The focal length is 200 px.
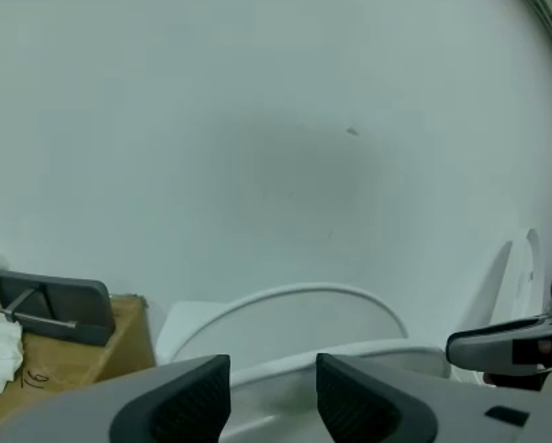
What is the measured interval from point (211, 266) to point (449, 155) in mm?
671

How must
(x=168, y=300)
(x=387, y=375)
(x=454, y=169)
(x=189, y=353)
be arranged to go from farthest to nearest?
(x=454, y=169), (x=168, y=300), (x=189, y=353), (x=387, y=375)

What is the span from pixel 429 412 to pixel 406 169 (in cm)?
52.0

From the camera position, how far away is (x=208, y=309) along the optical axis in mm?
285

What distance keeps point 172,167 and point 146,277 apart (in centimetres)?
23.7

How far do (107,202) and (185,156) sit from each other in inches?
7.42

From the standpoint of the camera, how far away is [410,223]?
464mm

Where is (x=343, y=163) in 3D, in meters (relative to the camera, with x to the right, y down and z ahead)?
(0.139, -0.124, 0.412)

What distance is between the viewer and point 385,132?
41.7 centimetres

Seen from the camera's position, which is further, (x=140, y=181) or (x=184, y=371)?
(x=140, y=181)

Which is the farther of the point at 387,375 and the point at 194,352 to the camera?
the point at 194,352

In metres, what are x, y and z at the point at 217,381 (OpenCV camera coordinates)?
(-0.025, 0.066, 0.067)

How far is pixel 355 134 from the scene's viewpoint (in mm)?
408

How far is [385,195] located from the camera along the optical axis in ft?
1.441

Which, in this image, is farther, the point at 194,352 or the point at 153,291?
the point at 153,291

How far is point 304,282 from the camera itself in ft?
1.437

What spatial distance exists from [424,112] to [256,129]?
16.49 inches

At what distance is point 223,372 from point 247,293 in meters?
0.360

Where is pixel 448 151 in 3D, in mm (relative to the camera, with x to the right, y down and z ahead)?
(461, -208, 453)

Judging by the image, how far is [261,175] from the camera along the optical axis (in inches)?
15.40

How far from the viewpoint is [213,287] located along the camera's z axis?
16.02 inches

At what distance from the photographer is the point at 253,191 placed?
394 millimetres

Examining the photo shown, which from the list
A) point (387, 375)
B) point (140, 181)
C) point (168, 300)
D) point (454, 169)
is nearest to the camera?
point (387, 375)
